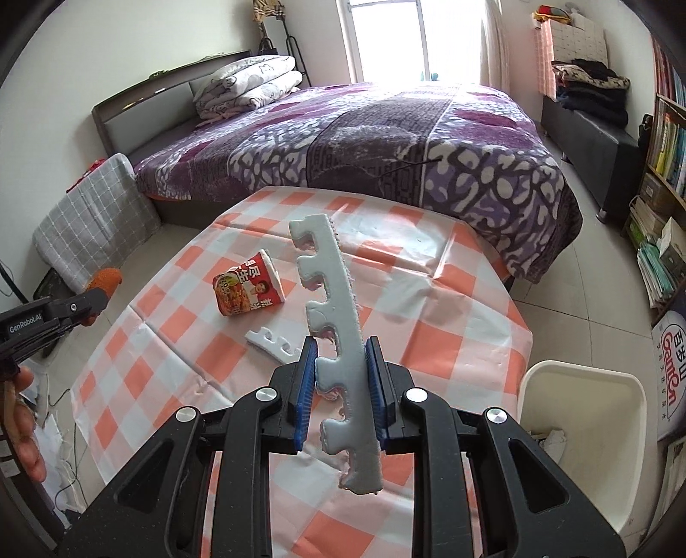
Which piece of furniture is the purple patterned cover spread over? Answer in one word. Bed
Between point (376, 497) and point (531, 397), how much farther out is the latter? 72 millimeters
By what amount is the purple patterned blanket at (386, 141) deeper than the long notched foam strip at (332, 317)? 347 millimeters
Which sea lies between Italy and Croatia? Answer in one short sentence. The Adriatic Sea lies between Italy and Croatia.
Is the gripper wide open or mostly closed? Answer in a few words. Mostly closed
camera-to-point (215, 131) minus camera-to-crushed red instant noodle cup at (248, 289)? 776 millimeters
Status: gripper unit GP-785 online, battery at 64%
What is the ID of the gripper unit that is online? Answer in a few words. GP-785
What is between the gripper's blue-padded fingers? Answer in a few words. A long notched white strip
